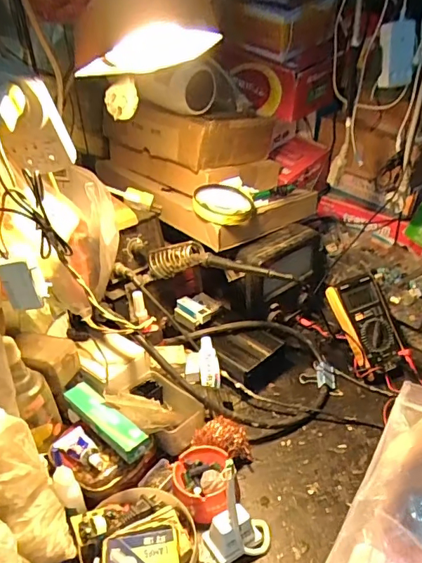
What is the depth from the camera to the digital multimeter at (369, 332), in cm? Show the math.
Edges: (346, 279), (385, 374)
Real size across the line of sight ≈ 17.1 cm
Size in the image = √((385 - 346)² + (374 - 279)²) = 103 px
Focal length ≈ 470 px
Distance from the camera = focal length · real size / size in the image = 470 · 17.1 / 103 = 78.0 cm
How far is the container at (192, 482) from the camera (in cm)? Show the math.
Edges: (201, 445), (201, 525)
Real size across the line of sight ≈ 10.3 cm
Size in the image = 525 - 445 = 80 px
Distance from the camera = focal length · real size / size in the image = 470 · 10.3 / 80 = 60.5 cm
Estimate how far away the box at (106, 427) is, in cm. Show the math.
Edges: (70, 388), (144, 454)
Real size across the line of sight ≈ 13.0 cm
Size in the image = √((144 - 70)² + (454 - 388)²) = 99 px
Distance from the camera = focal length · real size / size in the image = 470 · 13.0 / 99 = 61.7 cm
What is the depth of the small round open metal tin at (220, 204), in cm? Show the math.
Edges: (192, 204), (255, 204)
Real size across the line of sight ≈ 9.9 cm
Size in the image = 255 - 192 = 63 px
Distance from the camera = focal length · real size / size in the image = 470 · 9.9 / 63 = 73.9 cm
